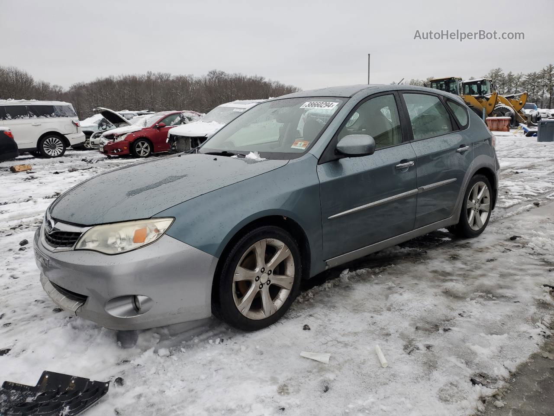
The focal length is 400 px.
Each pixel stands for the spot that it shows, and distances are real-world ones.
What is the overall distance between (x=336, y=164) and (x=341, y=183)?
15 centimetres

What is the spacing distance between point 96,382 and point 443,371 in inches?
75.4

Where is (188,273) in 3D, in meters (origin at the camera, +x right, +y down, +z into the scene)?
(-0.51, 0.37, 2.28)

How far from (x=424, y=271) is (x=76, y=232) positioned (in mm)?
2804

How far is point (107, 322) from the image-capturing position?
2281 mm

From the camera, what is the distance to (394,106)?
3.55 metres

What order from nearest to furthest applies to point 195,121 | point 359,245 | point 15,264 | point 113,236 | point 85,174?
point 113,236 < point 359,245 < point 15,264 < point 85,174 < point 195,121

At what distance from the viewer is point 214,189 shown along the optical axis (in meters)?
2.50

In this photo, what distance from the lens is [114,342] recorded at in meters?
2.58

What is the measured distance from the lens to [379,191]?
10.4 feet

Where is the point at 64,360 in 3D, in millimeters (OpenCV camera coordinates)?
(-1283, 920, 2398)

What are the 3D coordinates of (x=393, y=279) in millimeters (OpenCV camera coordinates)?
(993, 612, 3398)

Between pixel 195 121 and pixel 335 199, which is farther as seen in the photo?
pixel 195 121

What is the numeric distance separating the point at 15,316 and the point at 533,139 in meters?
18.3

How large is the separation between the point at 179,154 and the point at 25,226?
299 cm

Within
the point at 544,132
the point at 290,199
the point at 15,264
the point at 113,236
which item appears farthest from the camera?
the point at 544,132

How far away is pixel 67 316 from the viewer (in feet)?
9.39

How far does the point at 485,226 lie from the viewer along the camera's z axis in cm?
451

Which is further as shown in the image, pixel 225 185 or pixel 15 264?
pixel 15 264

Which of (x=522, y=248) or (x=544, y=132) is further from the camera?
(x=544, y=132)

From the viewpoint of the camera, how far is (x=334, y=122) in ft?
10.1

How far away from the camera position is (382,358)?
235 cm

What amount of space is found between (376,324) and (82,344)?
1.93 m
